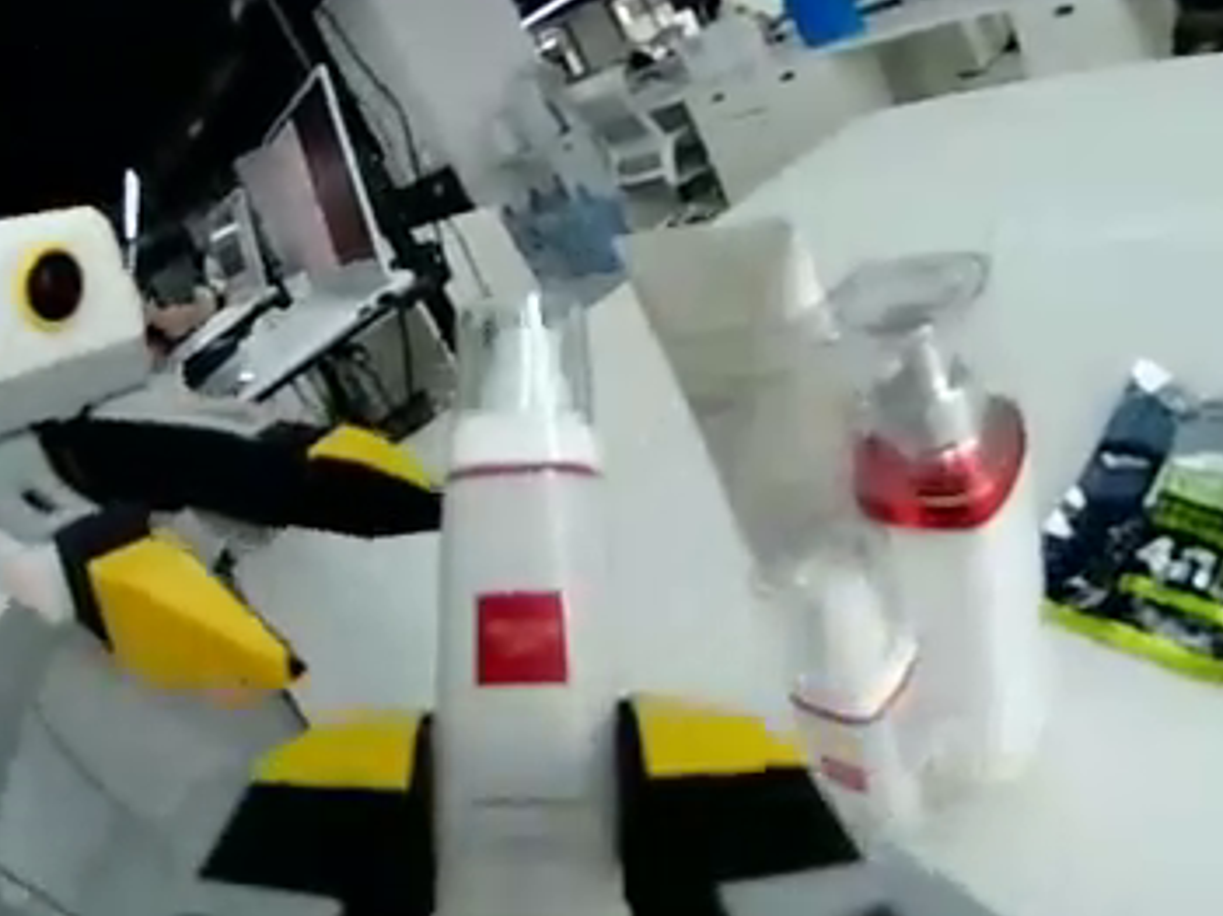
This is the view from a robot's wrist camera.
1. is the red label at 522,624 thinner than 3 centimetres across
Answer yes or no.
yes
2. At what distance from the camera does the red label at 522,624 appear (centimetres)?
~10.9 centimetres
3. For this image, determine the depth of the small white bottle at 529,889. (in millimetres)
~91 millimetres
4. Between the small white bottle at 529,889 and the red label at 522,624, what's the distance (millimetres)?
~43 millimetres
